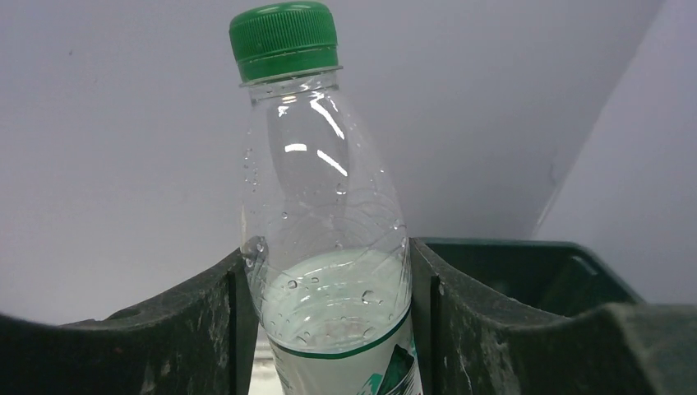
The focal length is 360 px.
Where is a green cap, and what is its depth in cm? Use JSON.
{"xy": [283, 32], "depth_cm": 10.0}
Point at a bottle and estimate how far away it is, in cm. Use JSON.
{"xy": [325, 248], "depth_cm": 10.8}
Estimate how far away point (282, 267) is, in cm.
10.9
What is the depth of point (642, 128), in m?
0.427
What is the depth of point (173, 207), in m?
0.488
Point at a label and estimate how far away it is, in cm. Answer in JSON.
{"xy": [373, 369], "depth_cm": 11.4}
